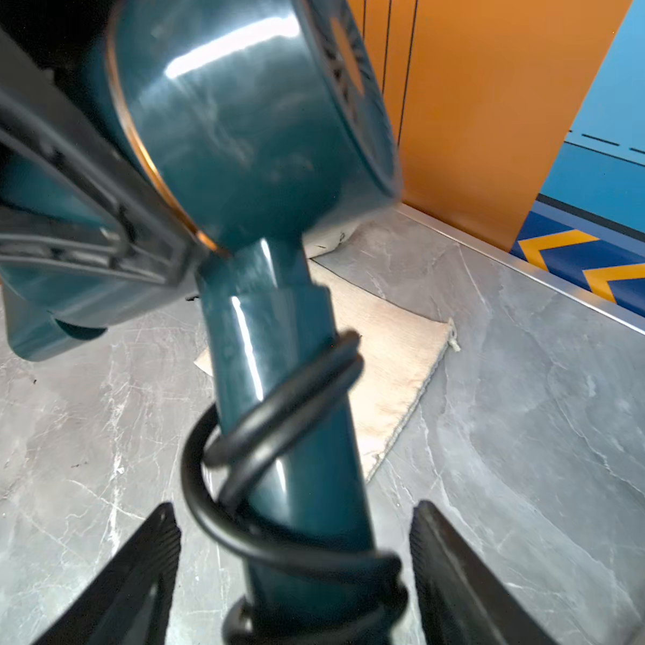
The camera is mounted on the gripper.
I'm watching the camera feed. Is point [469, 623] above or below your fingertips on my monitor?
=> Below
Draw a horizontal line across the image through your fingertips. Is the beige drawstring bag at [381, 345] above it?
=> Yes
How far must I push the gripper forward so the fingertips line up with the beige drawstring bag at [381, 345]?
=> 31.5 cm
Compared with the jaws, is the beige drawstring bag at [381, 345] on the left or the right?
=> Right
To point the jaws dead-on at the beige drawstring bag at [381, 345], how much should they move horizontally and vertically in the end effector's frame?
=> 10.3 cm right, then 13.9 cm down
